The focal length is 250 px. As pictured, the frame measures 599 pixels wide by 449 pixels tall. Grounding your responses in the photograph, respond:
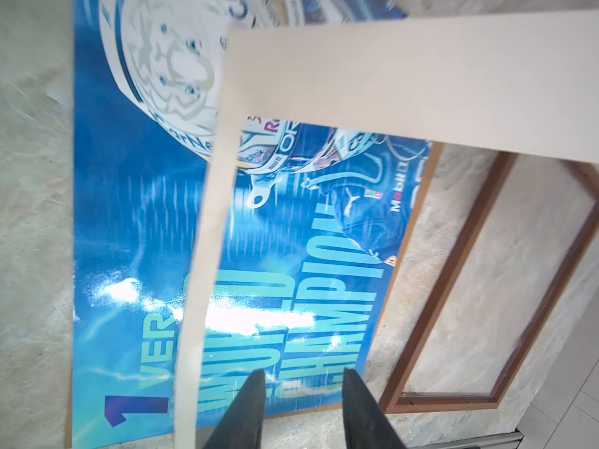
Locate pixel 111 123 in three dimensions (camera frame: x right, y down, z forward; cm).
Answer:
(-12.4, -6.2, 17.1)

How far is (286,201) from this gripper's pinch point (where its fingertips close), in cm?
15.8

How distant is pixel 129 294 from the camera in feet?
0.658

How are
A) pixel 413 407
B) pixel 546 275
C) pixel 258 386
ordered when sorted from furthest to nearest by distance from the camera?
pixel 546 275 > pixel 413 407 > pixel 258 386

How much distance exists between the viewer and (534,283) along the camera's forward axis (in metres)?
0.471

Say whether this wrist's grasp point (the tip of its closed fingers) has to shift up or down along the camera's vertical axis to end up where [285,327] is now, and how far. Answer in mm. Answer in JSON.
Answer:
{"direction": "down", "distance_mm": 50}

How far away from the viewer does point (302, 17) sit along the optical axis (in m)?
0.198

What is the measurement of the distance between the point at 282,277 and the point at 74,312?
163 millimetres

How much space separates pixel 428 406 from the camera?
41.6cm

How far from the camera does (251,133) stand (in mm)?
206

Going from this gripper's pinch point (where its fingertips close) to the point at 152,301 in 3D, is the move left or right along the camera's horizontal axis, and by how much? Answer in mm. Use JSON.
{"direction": "left", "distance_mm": 123}

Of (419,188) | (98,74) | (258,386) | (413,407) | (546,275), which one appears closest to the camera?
(258,386)

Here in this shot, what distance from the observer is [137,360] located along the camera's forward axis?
0.707 feet

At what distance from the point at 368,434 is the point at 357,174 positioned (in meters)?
0.217

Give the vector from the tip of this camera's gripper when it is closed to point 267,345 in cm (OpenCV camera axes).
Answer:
(-3.6, 6.6, 17.2)

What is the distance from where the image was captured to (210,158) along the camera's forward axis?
0.198m

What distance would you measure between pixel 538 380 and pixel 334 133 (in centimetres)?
84.2

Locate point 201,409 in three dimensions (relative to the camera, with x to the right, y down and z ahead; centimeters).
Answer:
(-10.0, 17.7, 25.2)

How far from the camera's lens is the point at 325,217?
25.1 cm

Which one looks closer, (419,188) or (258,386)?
(258,386)

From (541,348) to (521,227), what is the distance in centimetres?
37.9

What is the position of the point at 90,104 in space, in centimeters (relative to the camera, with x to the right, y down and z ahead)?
(-13.2, -7.1, 16.5)

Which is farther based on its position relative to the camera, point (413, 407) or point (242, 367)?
point (413, 407)

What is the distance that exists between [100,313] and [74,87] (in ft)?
0.487

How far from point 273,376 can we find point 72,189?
0.245 metres

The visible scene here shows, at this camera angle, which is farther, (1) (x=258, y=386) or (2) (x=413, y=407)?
(2) (x=413, y=407)

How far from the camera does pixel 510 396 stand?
571 millimetres
